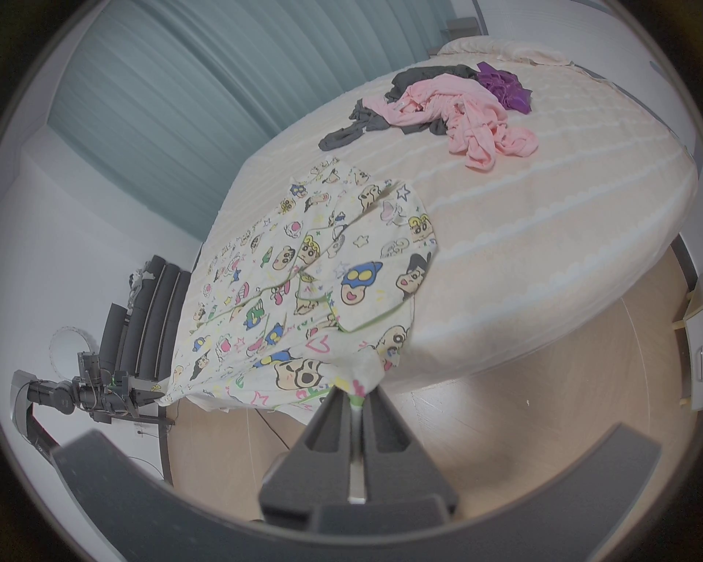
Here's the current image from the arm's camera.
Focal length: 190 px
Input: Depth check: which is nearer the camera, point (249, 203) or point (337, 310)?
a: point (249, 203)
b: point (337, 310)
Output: b
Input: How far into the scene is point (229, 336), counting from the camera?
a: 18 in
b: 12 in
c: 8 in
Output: b
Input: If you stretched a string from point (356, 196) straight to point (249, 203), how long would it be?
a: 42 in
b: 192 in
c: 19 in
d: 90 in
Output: c
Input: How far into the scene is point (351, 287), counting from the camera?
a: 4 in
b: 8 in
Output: b
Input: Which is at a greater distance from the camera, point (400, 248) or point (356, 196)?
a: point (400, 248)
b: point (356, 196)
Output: b
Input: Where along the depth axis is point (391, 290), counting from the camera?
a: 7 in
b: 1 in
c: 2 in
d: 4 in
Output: a
